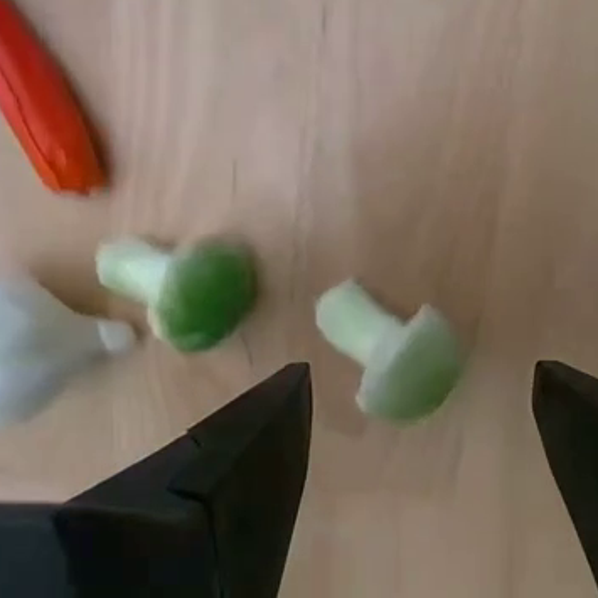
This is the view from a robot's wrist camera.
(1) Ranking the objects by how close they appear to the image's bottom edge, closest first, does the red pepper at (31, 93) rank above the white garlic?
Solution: No.
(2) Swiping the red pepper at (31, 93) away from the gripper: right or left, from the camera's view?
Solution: Left.
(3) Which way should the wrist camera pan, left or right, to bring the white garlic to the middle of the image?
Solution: Left.
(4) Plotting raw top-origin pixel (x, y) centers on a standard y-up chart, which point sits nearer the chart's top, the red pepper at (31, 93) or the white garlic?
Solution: The white garlic.
